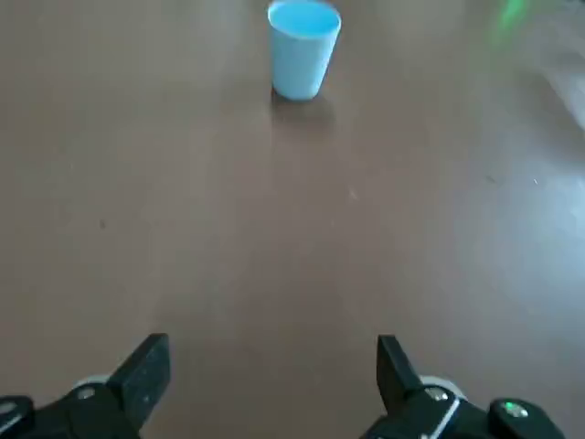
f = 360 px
The distance from the fingertips to the blue cup is 36.3 cm.
